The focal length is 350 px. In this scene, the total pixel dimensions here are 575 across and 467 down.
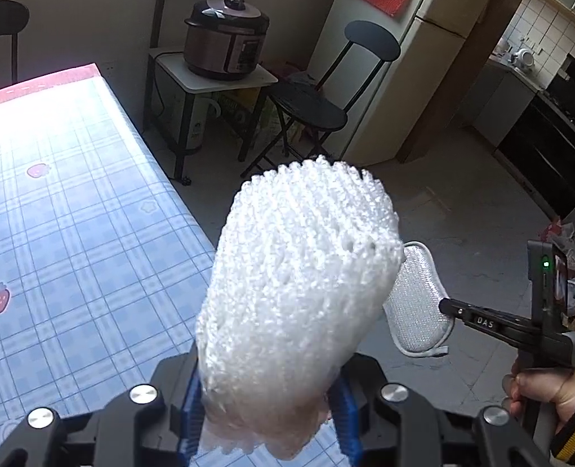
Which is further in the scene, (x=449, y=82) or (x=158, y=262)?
(x=449, y=82)

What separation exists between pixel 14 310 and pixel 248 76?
1.162 metres

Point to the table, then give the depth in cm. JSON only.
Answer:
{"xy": [54, 232], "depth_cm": 27.1}

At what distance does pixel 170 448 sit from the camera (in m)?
0.058

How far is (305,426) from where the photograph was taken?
0.092 meters

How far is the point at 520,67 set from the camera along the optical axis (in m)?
2.446

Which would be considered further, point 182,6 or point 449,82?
point 449,82

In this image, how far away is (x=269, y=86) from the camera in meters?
1.192

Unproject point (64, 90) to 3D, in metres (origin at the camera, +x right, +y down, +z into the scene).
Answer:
(-0.323, -0.214, 0.400)

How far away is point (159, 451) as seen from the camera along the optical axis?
0.057m

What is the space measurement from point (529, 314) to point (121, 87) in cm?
232.8

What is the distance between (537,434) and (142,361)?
35.9 cm

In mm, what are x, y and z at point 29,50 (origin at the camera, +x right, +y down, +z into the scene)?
(-881, -653, 826)

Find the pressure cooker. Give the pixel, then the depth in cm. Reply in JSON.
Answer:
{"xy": [226, 38], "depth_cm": 96.5}

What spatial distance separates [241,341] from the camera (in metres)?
0.080

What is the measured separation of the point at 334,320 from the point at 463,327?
1.525 m

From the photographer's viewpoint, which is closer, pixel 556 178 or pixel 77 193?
pixel 77 193

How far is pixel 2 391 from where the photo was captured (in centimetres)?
17.4

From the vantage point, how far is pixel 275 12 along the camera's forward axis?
1.385 metres
